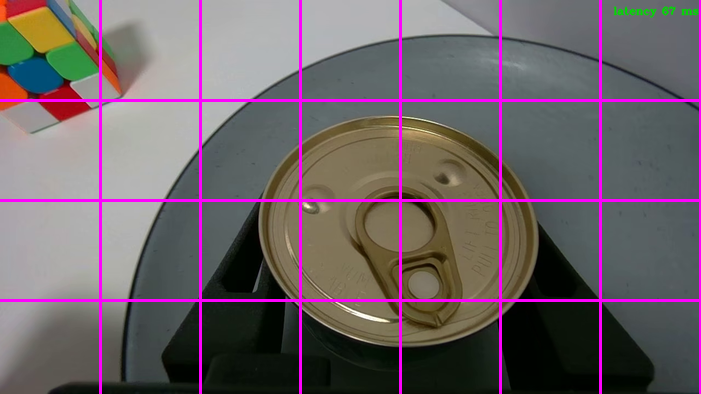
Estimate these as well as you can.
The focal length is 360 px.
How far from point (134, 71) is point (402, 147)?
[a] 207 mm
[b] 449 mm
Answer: a
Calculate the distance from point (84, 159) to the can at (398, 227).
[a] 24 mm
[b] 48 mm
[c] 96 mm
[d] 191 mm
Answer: d
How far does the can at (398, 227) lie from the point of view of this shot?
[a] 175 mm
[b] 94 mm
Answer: b
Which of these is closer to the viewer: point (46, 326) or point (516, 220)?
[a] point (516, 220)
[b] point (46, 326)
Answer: a
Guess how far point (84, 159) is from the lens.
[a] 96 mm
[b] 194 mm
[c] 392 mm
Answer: b
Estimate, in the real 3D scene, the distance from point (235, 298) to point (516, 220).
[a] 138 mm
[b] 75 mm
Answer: b
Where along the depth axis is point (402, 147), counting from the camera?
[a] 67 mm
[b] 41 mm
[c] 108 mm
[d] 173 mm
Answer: c
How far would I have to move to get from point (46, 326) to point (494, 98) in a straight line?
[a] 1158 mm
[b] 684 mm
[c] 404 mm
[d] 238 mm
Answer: d
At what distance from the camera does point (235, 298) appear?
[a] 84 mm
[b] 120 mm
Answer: a
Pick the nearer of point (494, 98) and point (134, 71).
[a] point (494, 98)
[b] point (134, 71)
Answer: a
